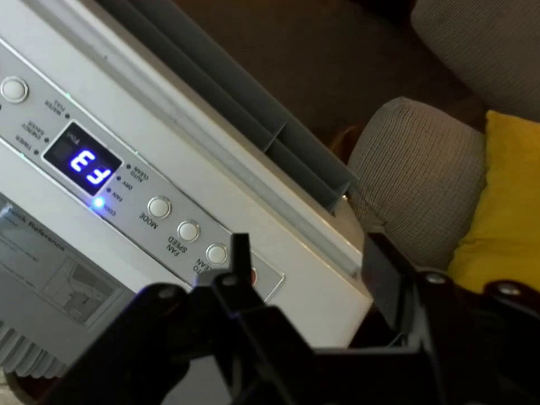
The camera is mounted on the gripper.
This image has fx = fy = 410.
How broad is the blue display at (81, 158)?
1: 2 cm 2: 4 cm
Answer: 2
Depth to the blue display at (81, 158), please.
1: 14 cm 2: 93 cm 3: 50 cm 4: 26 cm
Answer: 4
